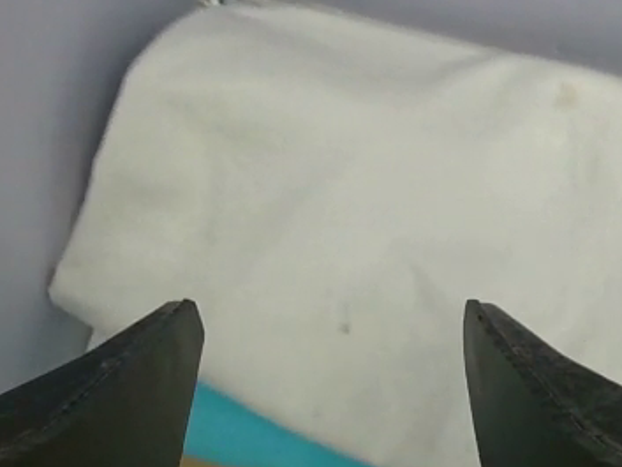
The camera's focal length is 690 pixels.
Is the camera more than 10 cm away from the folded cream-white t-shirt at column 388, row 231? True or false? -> true
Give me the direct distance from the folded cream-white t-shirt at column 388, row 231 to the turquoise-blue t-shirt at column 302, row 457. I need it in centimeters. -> approx. 11.2 cm
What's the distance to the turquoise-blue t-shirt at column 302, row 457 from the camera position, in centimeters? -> approx. 32.1 cm
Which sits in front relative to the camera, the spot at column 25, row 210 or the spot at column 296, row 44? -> the spot at column 25, row 210
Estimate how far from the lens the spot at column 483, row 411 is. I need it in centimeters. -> approx. 12.9 cm
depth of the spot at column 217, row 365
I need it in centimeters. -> approx. 30.8 cm
